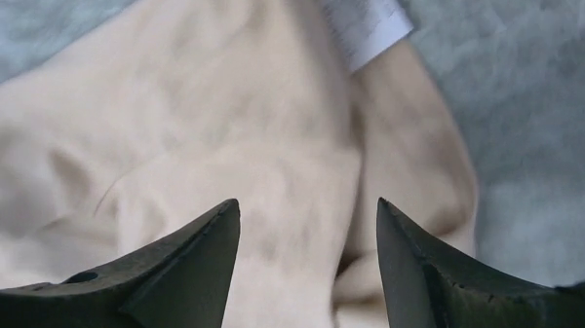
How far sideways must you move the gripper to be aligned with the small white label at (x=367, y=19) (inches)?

0.9 in right

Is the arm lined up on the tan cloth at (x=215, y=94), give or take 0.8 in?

no

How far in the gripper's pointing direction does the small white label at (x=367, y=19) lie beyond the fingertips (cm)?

5.8 cm

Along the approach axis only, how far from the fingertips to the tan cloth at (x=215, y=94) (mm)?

72 mm

